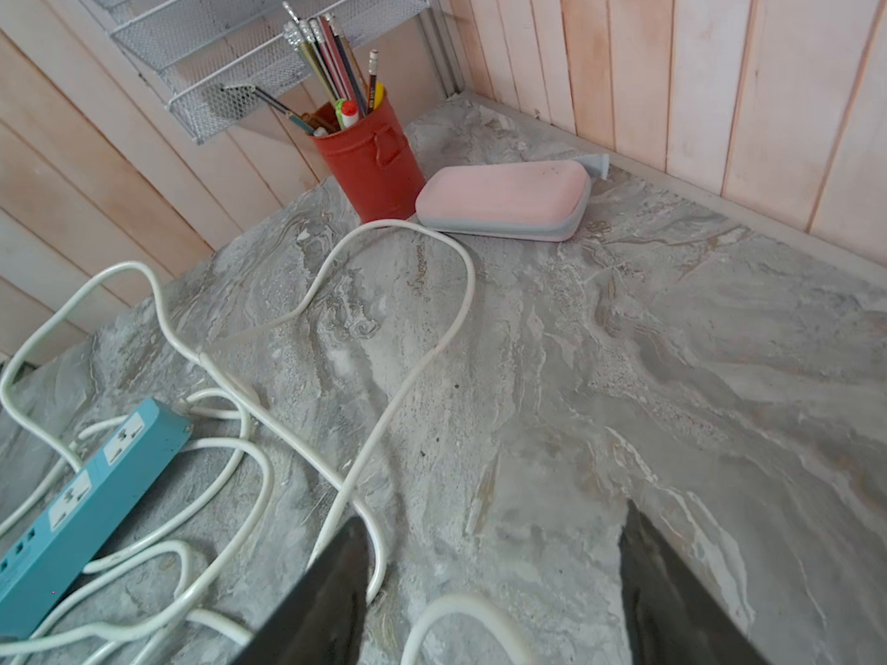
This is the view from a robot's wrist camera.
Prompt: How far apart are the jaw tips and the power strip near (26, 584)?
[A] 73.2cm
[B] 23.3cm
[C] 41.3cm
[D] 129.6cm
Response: C

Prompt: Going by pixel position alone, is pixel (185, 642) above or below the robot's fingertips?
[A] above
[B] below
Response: B

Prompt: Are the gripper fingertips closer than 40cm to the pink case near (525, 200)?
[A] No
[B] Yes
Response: B

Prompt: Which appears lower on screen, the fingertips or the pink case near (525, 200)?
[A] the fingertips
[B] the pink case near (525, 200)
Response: A

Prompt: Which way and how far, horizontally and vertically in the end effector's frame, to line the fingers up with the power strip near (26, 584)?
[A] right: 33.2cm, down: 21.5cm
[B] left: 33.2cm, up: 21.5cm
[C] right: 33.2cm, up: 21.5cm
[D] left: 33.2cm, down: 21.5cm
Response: D

